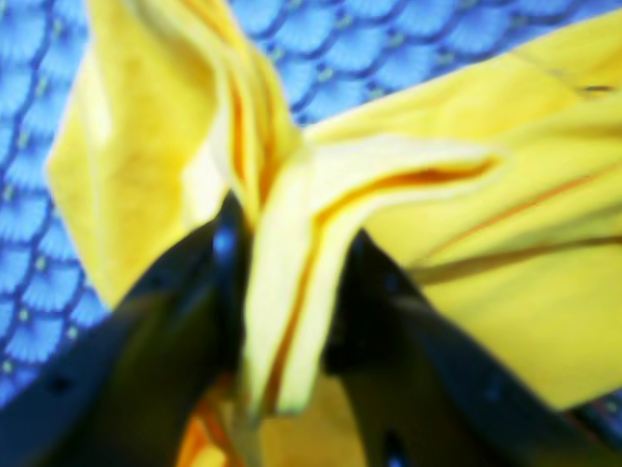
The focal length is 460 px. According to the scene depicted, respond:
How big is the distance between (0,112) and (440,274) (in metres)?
0.216

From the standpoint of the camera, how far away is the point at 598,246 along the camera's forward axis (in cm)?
18.9

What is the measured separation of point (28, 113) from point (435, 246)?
0.196 meters

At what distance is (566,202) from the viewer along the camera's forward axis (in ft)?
0.576

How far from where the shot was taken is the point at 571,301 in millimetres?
188

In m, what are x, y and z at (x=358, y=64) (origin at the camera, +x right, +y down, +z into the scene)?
(0.021, -0.078, 0.215)

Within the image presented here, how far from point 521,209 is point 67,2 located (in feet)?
0.721

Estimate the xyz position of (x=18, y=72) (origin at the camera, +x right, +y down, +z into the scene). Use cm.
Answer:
(-14.1, -7.7, 20.9)

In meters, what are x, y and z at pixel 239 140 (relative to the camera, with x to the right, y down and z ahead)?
(-0.017, -0.021, 0.103)

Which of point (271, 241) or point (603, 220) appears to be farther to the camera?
point (603, 220)

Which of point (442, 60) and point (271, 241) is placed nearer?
point (271, 241)

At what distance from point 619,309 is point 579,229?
4.2 cm

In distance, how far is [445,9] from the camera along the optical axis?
216 millimetres

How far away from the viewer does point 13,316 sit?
8.59 inches

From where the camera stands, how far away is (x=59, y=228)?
0.697ft

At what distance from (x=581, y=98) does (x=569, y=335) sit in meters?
0.097

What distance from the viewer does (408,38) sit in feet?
0.706

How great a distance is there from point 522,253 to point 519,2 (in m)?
0.118

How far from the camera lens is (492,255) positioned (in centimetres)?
18.1

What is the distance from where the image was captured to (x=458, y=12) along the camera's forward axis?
21.6 centimetres
